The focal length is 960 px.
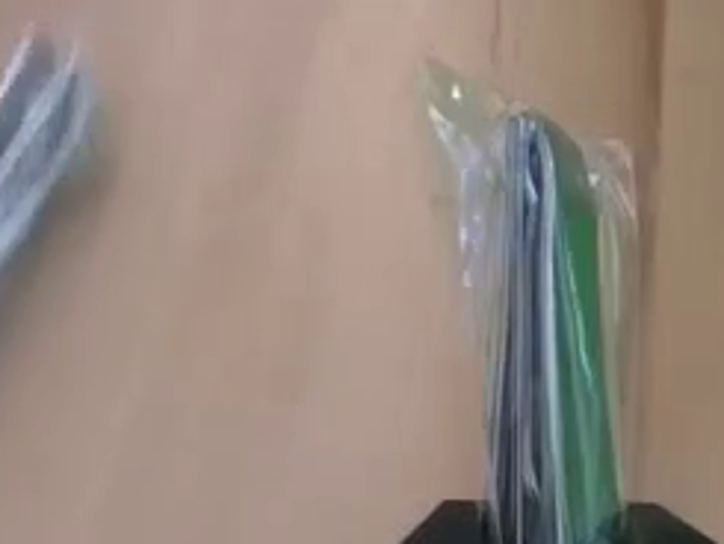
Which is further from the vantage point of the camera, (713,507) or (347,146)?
(347,146)

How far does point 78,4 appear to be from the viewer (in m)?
0.194

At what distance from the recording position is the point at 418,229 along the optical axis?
0.548ft

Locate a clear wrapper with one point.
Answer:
[542, 430]

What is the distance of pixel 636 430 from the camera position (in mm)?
148

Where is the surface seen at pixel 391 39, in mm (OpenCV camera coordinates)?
(6, -43, 186)

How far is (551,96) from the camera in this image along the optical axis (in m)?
0.179

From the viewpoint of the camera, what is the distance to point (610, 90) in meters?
0.179

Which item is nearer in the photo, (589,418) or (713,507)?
(589,418)

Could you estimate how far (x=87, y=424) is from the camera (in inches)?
6.07

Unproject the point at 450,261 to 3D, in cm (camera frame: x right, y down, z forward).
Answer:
(1.6, -0.1, 16.4)

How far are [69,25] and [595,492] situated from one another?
0.140 meters

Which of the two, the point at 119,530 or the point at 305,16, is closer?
the point at 119,530

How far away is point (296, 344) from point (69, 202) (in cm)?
4.8

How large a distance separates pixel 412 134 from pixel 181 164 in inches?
1.61

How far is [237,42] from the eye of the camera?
0.616 ft

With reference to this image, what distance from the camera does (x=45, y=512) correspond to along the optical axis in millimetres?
148

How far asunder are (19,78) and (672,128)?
0.112 meters
